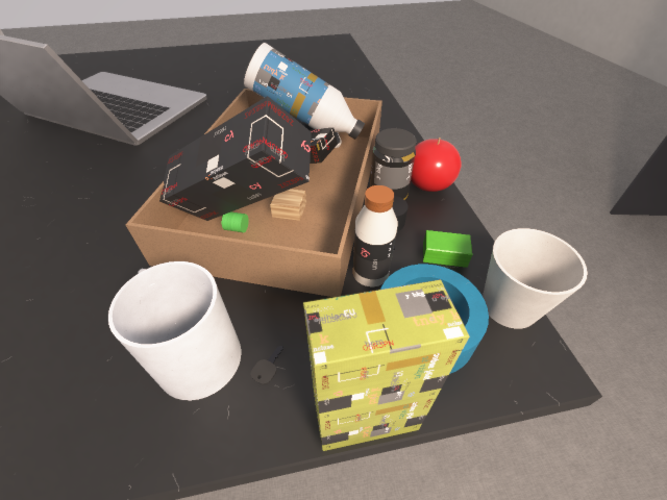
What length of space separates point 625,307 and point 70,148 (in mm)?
1841

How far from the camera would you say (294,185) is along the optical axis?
429mm

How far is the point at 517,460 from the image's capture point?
105.6cm

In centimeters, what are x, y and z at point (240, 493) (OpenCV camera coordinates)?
(-26.0, 67.8, 100.6)

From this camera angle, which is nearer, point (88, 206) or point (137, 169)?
point (88, 206)

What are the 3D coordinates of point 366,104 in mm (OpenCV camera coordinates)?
(59, -261, 648)

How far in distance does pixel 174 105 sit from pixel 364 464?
41.90 inches

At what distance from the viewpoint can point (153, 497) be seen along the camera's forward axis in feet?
1.02

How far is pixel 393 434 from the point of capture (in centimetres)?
33.7

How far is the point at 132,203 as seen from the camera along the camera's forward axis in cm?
57.0

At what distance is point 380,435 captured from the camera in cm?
33.1

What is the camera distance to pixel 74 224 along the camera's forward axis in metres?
0.54

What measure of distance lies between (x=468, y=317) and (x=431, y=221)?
0.652 feet

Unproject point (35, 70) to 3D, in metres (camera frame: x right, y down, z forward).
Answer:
(-0.467, -0.282, 0.566)

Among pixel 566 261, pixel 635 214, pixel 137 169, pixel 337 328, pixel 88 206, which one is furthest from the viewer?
pixel 635 214

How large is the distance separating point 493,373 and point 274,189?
1.048 feet

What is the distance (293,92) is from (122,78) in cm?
58.0

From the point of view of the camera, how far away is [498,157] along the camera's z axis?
2.12 metres

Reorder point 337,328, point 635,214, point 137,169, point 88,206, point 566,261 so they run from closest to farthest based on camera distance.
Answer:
1. point 337,328
2. point 566,261
3. point 88,206
4. point 137,169
5. point 635,214

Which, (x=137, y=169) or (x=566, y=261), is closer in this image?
(x=566, y=261)

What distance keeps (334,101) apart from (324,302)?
40.9 centimetres

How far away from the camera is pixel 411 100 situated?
261.7 cm
